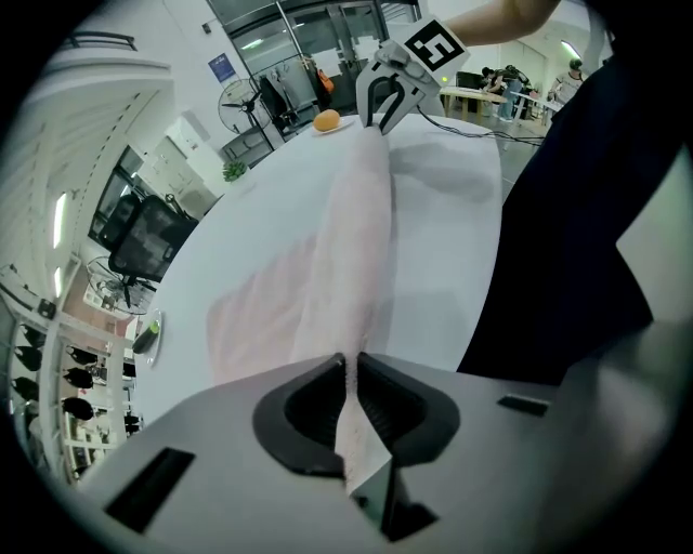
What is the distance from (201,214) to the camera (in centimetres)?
233.2

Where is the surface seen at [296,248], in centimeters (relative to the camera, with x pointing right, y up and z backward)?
(-6.9, 3.7, -21.4)

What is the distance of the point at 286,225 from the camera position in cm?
24.3

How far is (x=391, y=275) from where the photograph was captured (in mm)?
161

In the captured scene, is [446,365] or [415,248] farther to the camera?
[415,248]

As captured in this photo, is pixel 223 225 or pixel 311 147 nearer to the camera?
pixel 223 225

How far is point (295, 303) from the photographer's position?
0.176 metres

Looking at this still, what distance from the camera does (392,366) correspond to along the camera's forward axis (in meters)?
0.086

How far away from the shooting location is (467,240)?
0.153m

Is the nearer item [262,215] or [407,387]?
[407,387]

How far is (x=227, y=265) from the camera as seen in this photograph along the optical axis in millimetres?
247

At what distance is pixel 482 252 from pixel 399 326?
119mm

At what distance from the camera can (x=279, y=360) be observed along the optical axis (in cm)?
15.1

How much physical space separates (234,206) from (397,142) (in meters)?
0.421

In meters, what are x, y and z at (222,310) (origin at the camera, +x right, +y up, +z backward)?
(-0.186, -0.052, -0.206)

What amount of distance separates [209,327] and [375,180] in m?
0.317

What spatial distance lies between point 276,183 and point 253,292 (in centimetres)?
27.3

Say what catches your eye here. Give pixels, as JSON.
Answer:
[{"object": "towel", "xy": [349, 239]}]
